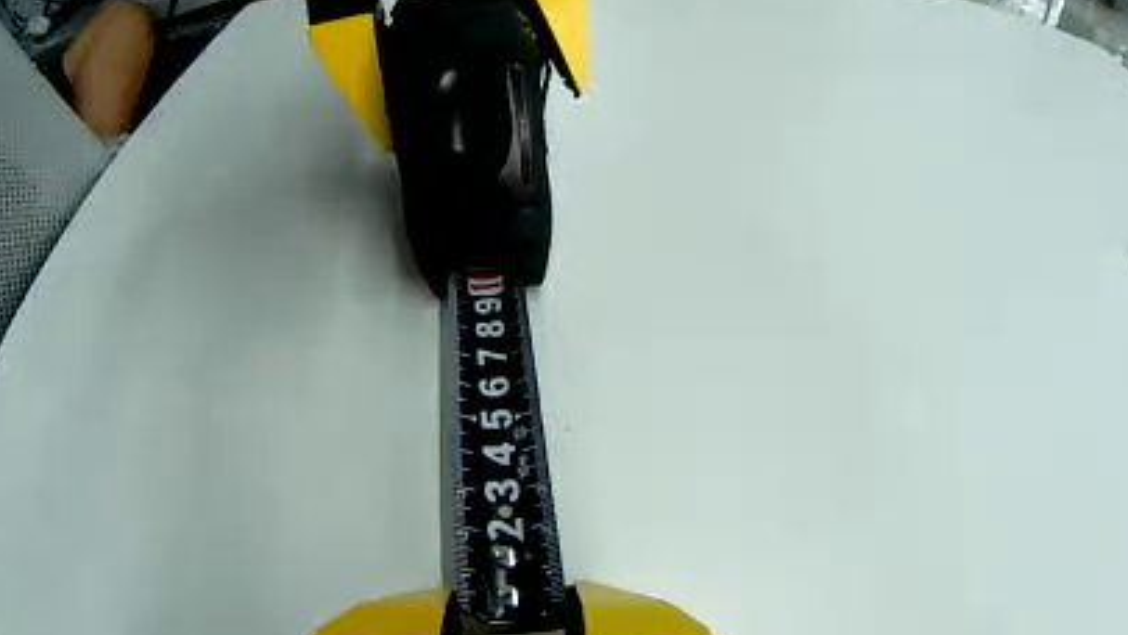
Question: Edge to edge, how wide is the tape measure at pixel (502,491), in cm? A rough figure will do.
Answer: approx. 2 cm

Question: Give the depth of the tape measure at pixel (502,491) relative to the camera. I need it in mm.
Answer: approx. 125 mm

